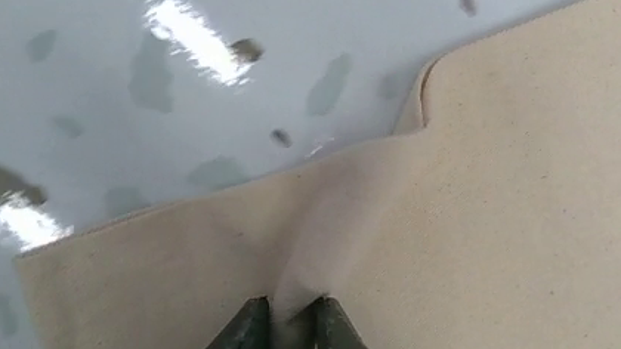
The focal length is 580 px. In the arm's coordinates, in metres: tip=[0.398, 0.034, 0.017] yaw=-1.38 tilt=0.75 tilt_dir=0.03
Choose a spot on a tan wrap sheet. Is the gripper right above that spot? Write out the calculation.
Tan wrap sheet: at (577, 265)
Spot straight below the gripper: (292, 302)
Error right in the picture ≈ 0.081 m
Error up in the picture ≈ 0.008 m
Picture right, in the arm's axes = (cos(yaw), sin(yaw)) = (cos(-1.38), sin(-1.38)) = (0.190, -0.982)
Picture up, in the arm's axes = (-sin(yaw), cos(yaw)) = (0.982, 0.190)
Move = error right × picture right + error up × picture up = 0.081 × (0.190, -0.982) + 0.008 × (0.982, 0.190) = (0.023, -0.078) m
Goal = tip + move = (0.398, 0.034) + (0.023, -0.078) = (0.421, -0.044) m
Length of the move = √(0.023² + (-0.078)²) = 0.081 m
Lined up (within 0.02 m)? 0.081 ≥ 0.02, so no
